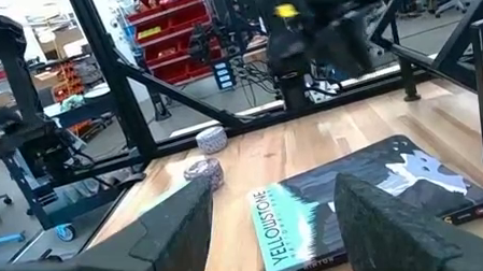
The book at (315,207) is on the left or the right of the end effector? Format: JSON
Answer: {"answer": "right"}
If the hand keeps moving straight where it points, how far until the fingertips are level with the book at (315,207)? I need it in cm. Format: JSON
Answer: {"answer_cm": 23.4}
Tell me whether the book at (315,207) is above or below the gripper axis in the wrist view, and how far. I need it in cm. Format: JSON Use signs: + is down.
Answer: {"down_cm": 15.7}
